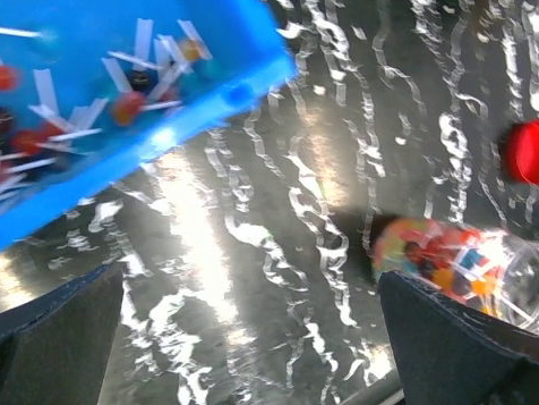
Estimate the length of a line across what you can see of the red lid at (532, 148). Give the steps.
True size ~ 6.4 cm
Endpoints: (532, 120), (532, 183)
Apparent size = 183 - 120 = 63 px
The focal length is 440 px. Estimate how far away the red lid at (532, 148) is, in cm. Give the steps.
Distance from the camera = focal length * true size / apparent size = 440 * 6.4 / 63 = 44.7 cm
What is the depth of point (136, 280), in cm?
29.6
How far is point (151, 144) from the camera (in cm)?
18.0
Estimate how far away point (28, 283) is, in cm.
26.8
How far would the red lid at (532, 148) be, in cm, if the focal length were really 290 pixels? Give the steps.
Distance from the camera = focal length * true size / apparent size = 290 * 6.4 / 63 = 29.5 cm
